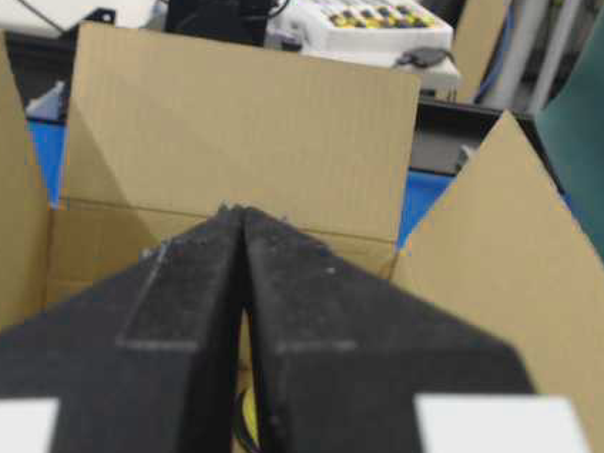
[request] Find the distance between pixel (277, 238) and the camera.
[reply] It's 5.1 in away.
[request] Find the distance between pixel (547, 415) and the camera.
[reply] It's 3.3 in away.
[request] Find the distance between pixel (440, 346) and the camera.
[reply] It's 3.8 in away.
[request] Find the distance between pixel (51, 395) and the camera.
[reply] It's 3.4 in away.
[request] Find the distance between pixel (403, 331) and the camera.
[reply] It's 4.0 in away.
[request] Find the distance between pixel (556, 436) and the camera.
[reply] It's 3.2 in away.
